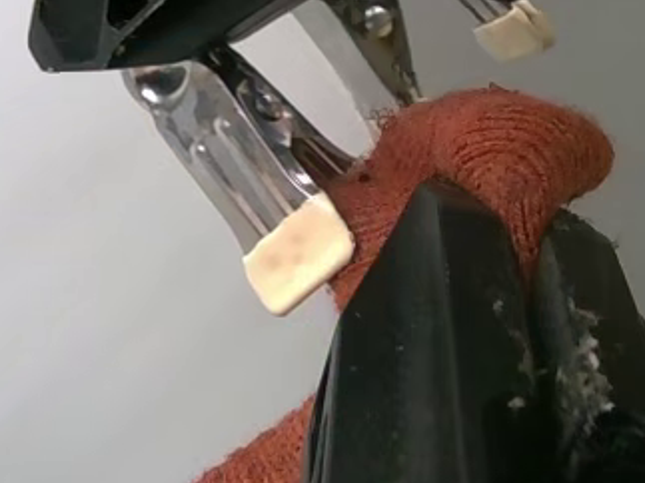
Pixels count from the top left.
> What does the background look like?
The background is a plain, light grey surface.
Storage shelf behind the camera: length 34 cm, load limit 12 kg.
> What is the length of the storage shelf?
34 cm
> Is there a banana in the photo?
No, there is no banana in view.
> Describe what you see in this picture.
Black gripper jaws pinch a reddish-brown knitted fabric that is also held by a metal clip with cream-colored tips, against a plain pale background.
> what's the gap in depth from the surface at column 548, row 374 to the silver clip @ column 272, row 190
It's 5.3 cm deeper.
